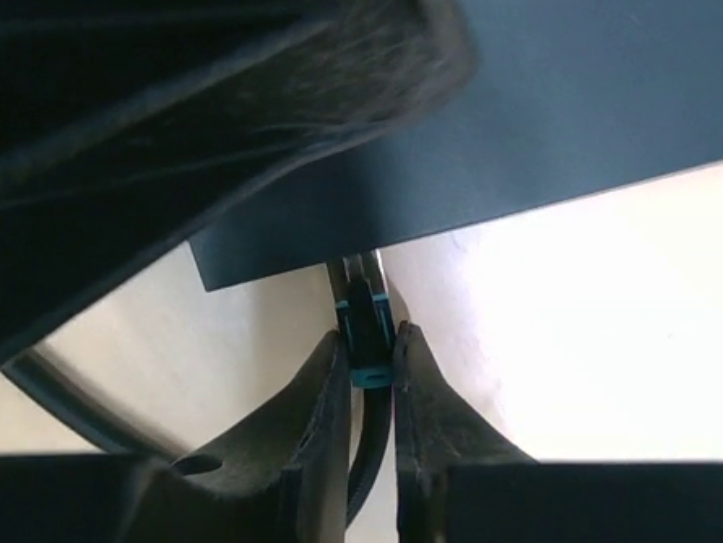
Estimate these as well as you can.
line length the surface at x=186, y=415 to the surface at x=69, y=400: 0.026 meters
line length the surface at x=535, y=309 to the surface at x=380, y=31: 0.103 meters
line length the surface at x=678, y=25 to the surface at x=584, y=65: 0.017 meters
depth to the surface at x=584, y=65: 0.106 meters
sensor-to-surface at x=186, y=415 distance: 0.156 meters
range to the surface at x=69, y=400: 0.152 meters
